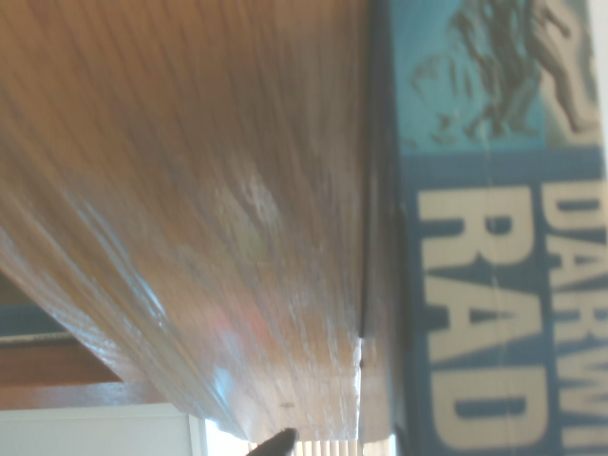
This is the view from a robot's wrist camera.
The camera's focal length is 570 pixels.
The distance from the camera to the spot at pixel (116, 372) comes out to 25.3 centimeters.
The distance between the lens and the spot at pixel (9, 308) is 27.5 centimeters.
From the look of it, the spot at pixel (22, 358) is 27.8 centimeters from the camera.
